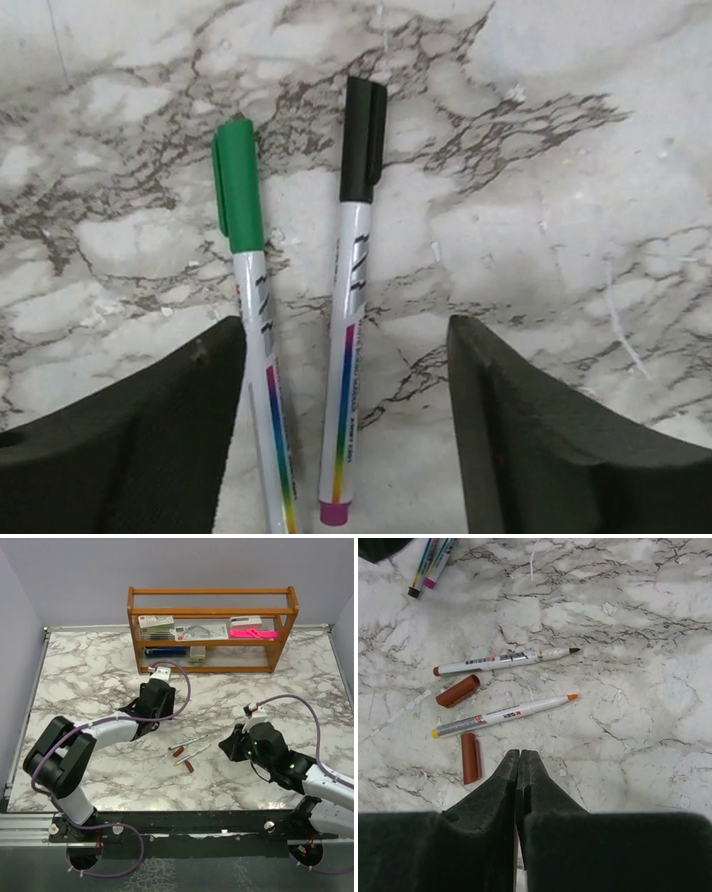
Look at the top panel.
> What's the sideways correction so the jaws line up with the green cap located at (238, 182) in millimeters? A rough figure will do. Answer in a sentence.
It comes to 35mm to the left.
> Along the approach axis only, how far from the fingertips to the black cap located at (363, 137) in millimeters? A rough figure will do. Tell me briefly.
Approximately 67mm.
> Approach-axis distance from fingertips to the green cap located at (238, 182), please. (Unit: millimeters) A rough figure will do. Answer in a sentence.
That'd be 56mm.
